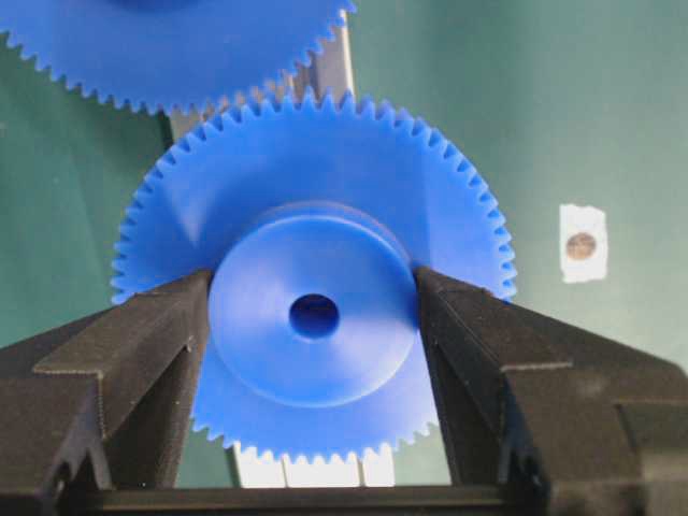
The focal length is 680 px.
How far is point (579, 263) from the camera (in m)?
0.273
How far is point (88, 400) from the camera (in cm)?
9.4
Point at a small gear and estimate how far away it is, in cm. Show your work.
Location: (152, 54)
Edges: (22, 56), (309, 56)
Apparent size = 309 - 22 = 287 px
True size ~ 8.3 cm
Depth = focal length * true size / apparent size = 680 * 8.3 / 287 = 19.7 cm
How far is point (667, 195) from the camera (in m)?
0.261
